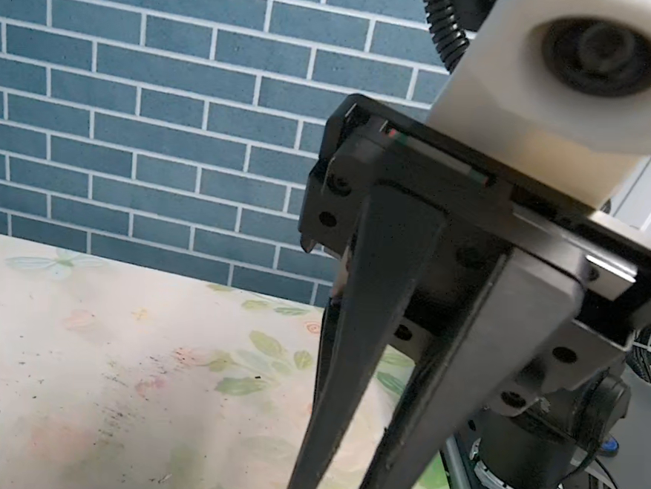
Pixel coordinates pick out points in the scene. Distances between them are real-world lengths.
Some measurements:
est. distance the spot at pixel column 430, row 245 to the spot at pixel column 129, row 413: 358 mm
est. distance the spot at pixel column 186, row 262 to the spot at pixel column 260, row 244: 115 mm
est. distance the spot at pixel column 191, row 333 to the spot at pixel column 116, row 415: 145 mm
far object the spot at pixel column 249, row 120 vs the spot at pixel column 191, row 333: the spot at pixel column 249, row 120
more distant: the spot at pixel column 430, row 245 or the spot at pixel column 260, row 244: the spot at pixel column 260, row 244
